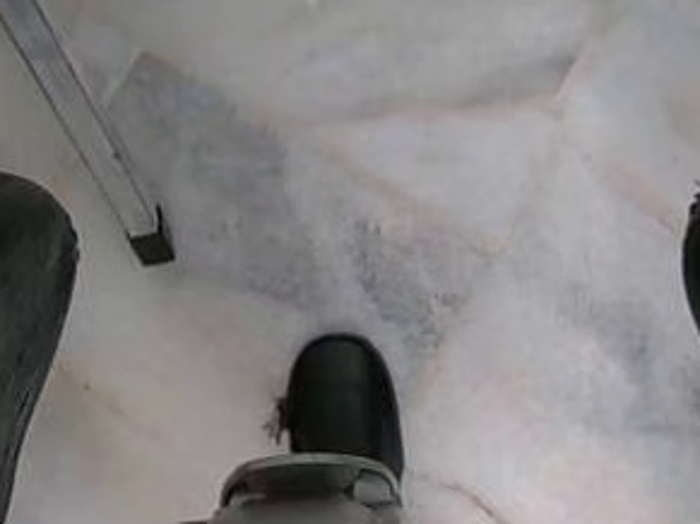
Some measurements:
**Question:** What is the distance between the spot at [520, 106] and the spot at [426, 92], measured point to point?
(A) 0.062 m (B) 0.038 m (C) 0.102 m
**Answer:** A

**Question:** how far the spot at [87, 13] from the spot at [347, 15]
(A) 0.169 m (B) 0.082 m
**Answer:** A

**Question:** How far does the camera sit from the spot at [508, 243]?
(A) 1.011 m (B) 2.518 m (C) 0.641 m (D) 1.596 m
**Answer:** C

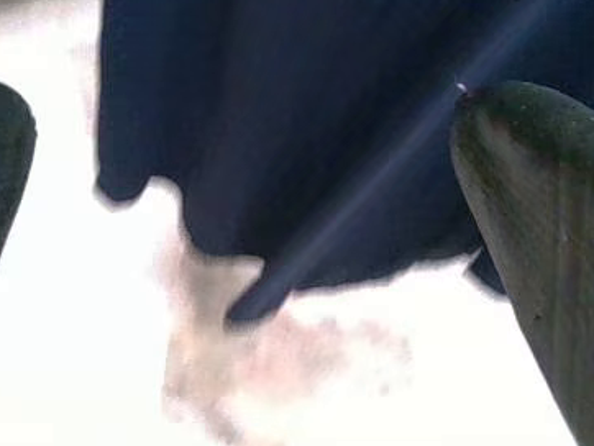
**Question:** What is the distance between the spot at [107, 46] and the spot at [123, 295], measured point to point?
(A) 0.964 m (B) 0.457 m
**Answer:** B

**Question:** how far the spot at [557, 256] from the spot at [66, 320]
(A) 0.358 m (B) 0.165 m (C) 0.779 m
**Answer:** C

**Question:** How far does the camera sit from the spot at [123, 295]?
(A) 0.429 m (B) 0.225 m (C) 0.819 m
**Answer:** C

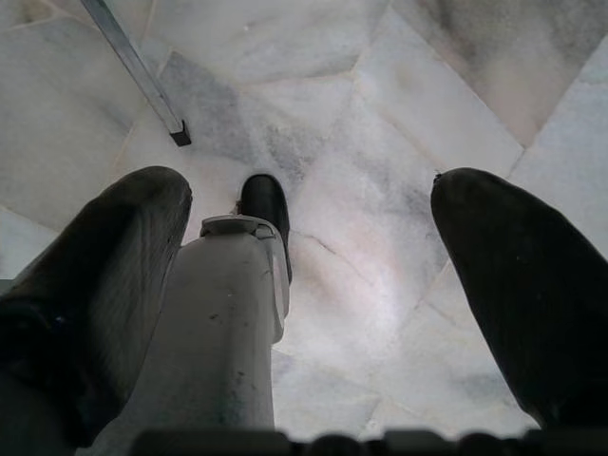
**Question:** What is the distance between the spot at [273, 185] and the spot at [474, 284], measured point to point?
(A) 0.535 m (B) 1.167 m
**Answer:** A

**Question:** how far the spot at [309, 46] from the spot at [130, 266]
(A) 0.589 m (B) 0.284 m
**Answer:** A

**Question:** How far does the camera sit from the spot at [303, 223]?
(A) 0.629 m (B) 0.325 m
**Answer:** A

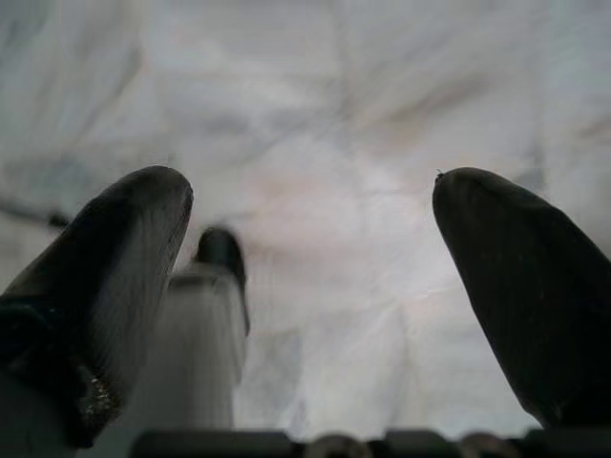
**Question:** What is the distance between the spot at [263, 303] and the spot at [451, 246], measured point to point?
(A) 0.539 m (B) 0.155 m (C) 0.289 m
**Answer:** A

**Question:** how far the spot at [265, 359] from the spot at [337, 367]
(A) 0.077 m (B) 0.117 m
**Answer:** B

**Question:** How far does the camera sit from the spot at [451, 246]?
(A) 0.190 m (B) 0.096 m
**Answer:** B

